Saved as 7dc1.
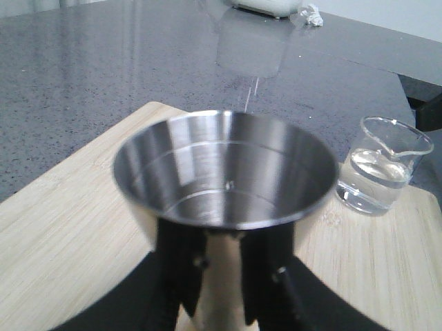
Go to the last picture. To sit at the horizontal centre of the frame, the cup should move left.
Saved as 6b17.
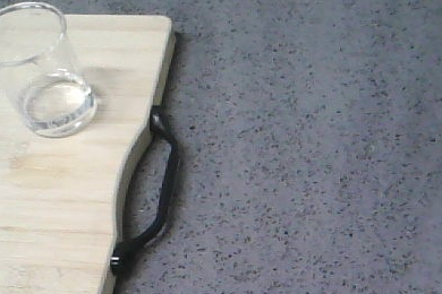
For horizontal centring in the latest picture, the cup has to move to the right.
